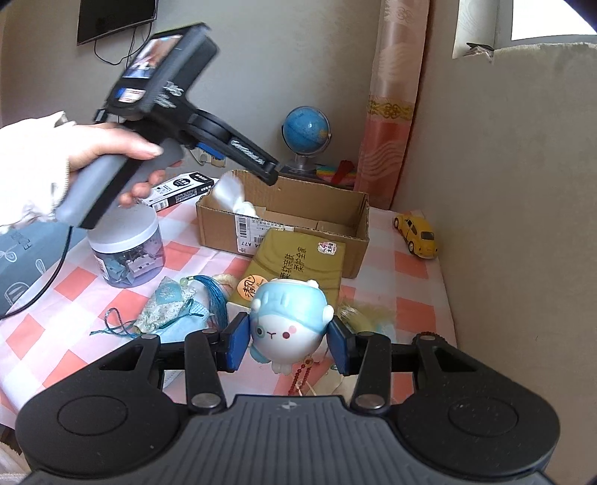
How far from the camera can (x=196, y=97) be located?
4.075ft

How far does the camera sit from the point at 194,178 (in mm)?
540

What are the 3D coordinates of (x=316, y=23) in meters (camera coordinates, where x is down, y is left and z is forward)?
(-1.035, -0.119, 0.923)

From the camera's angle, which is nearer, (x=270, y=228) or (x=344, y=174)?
(x=270, y=228)

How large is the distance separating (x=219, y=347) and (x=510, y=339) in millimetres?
252

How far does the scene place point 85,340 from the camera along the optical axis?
23.8 centimetres

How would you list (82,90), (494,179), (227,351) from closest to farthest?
(227,351)
(494,179)
(82,90)

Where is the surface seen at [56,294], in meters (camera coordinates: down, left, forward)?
(0.055, 0.322, 0.280)

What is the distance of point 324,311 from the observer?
13.0 centimetres

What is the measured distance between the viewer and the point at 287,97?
1165 millimetres

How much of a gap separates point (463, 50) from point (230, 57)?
1.10 meters

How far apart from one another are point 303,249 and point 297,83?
113.2 cm

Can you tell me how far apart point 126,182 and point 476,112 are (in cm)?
47.8

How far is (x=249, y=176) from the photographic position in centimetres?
45.1

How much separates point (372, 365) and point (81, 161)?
21.0 cm

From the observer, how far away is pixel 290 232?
33.0 centimetres

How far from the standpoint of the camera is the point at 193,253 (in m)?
0.38

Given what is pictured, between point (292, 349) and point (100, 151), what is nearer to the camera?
point (292, 349)

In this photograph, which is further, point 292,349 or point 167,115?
point 167,115

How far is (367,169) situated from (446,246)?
53.5cm

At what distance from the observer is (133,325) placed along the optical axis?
25.7 centimetres

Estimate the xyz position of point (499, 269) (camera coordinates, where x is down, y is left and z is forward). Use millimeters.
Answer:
(16, -227, 237)

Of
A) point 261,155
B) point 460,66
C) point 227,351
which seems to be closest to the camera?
point 227,351
